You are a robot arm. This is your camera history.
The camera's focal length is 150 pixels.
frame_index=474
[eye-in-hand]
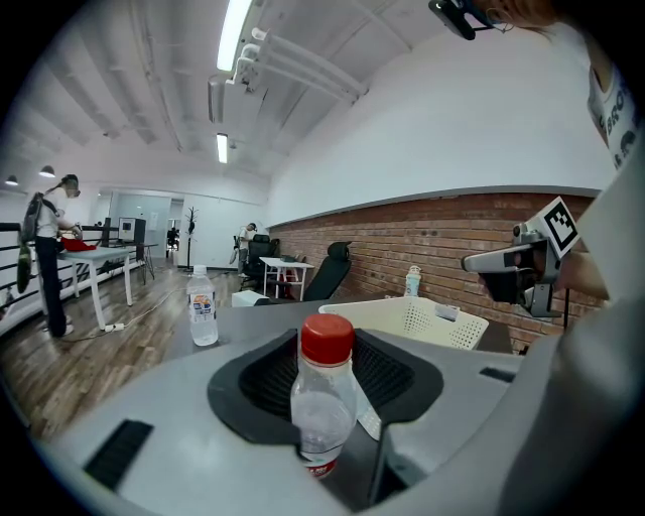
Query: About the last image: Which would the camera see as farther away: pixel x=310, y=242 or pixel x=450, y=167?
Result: Pixel x=310, y=242 is the more distant one.
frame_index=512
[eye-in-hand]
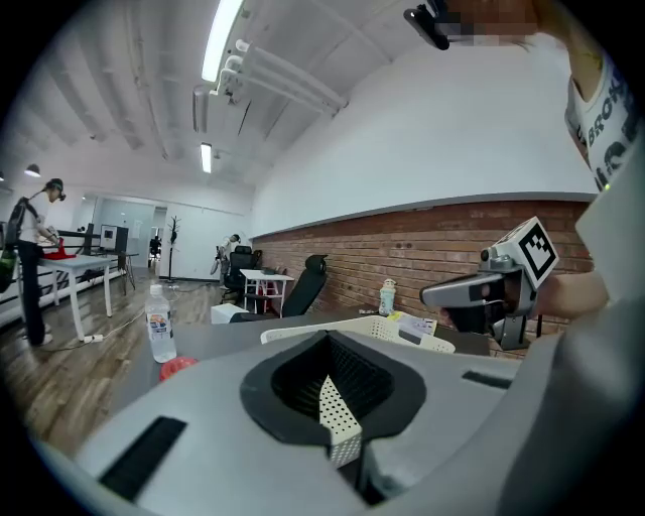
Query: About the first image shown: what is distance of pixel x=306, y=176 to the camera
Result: Roughly 2.21 metres.
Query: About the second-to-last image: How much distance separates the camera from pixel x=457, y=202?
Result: Roughly 0.72 metres from the viewpoint.
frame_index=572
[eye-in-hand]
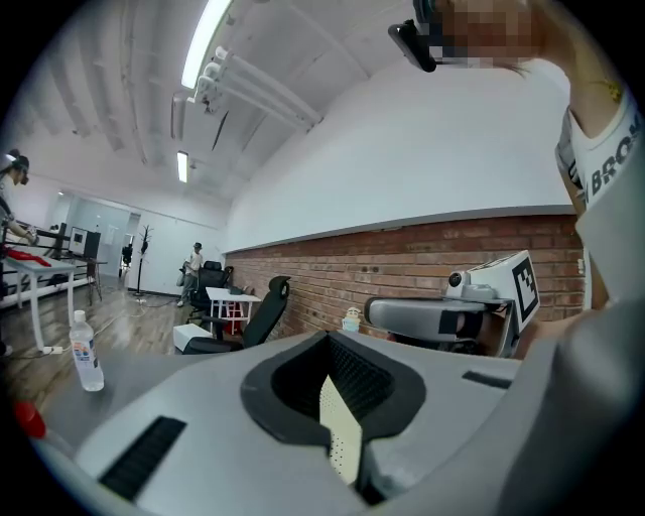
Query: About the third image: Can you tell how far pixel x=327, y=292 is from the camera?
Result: Close to 1.08 metres.
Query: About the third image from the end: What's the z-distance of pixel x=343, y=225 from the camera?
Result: I'd say 1.63 metres.
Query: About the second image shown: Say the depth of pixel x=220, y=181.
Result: Maybe 3.80 metres.
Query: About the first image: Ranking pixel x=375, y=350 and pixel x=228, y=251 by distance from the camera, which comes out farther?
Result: That would be pixel x=228, y=251.
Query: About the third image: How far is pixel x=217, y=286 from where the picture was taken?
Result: About 2.66 metres.
